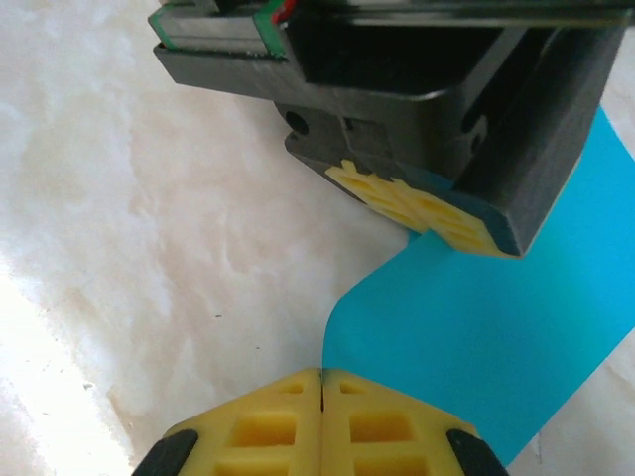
1. Give me the depth of pixel [619, 340]. Roughly is fine.
15 cm
2. Does the camera see pixel [410, 286] from a shorter distance than pixel [587, 65]?
no
3. What's the camera's distance to pixel [193, 230]? Roughly is fine.
13 cm
4. How far away does pixel [575, 379] sit from the point where this was shot? Roughly is fine.
14 cm
